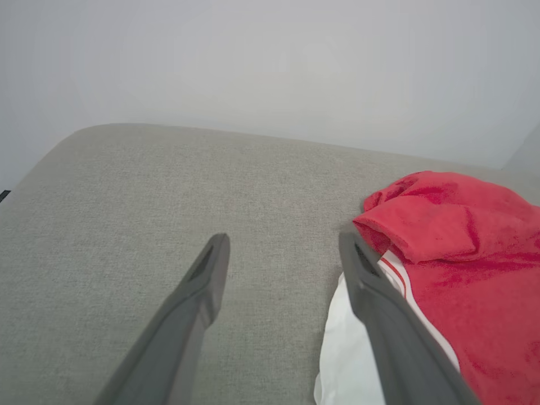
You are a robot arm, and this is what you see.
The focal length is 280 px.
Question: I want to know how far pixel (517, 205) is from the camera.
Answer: 30.0 centimetres

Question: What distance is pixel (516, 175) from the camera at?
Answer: 51.3 centimetres

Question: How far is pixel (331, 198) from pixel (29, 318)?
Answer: 32.1 centimetres

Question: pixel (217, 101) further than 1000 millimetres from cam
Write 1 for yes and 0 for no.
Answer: 0

